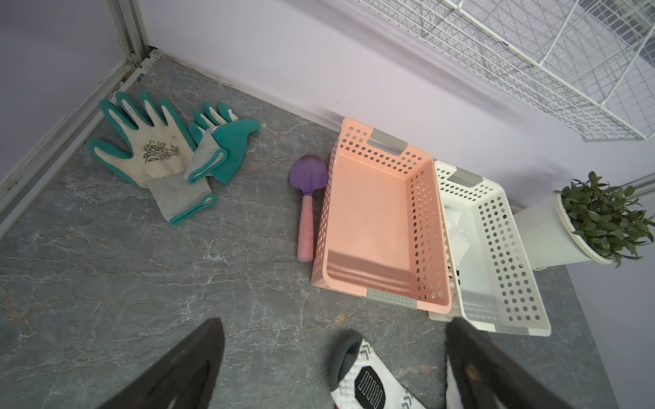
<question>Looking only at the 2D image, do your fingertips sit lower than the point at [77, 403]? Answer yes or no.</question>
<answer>no</answer>
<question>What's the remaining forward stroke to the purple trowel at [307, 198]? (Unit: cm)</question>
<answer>29 cm</answer>
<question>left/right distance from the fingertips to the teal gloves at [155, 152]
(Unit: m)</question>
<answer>left: 0.26 m</answer>
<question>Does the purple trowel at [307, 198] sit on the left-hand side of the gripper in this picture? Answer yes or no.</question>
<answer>yes</answer>
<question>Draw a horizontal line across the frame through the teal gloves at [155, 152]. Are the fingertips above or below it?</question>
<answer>below</answer>
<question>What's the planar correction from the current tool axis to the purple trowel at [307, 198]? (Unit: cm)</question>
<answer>left: 4 cm, down: 9 cm</answer>
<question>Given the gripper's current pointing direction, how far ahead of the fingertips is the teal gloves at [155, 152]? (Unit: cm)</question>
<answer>28 cm</answer>
